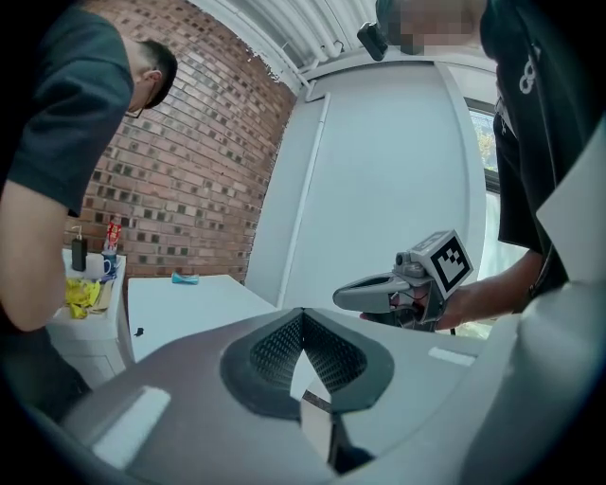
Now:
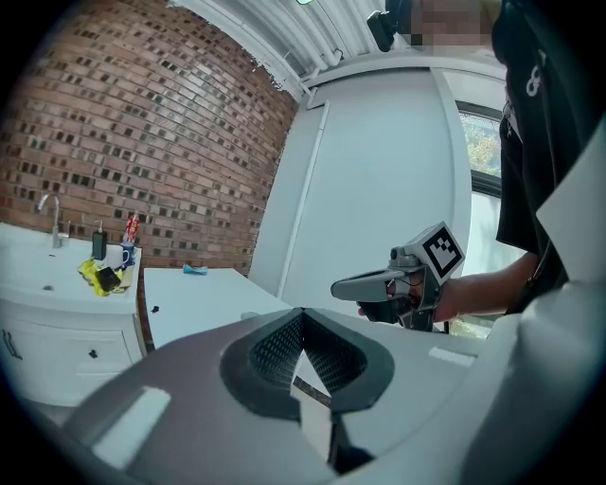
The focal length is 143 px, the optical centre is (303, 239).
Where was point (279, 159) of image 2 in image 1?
[276, 154]
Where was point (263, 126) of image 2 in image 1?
[259, 118]
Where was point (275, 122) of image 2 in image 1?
[271, 115]
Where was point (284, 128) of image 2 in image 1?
[281, 121]
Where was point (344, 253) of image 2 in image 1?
[351, 257]
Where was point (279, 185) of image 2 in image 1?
[277, 182]
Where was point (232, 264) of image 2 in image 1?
[227, 270]
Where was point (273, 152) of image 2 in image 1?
[269, 147]
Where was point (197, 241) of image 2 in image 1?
[187, 245]
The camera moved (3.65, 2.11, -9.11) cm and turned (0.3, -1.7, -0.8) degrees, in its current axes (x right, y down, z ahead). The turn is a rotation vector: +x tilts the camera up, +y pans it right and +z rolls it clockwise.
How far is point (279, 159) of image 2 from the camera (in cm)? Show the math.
Match in image 1: (276, 154)
Lens distortion: too large to triangulate
Depth ~ 123.0 cm
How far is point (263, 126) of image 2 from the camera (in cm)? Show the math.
Match in image 1: (259, 118)
Lens distortion: too large to triangulate
Depth ~ 99.6 cm
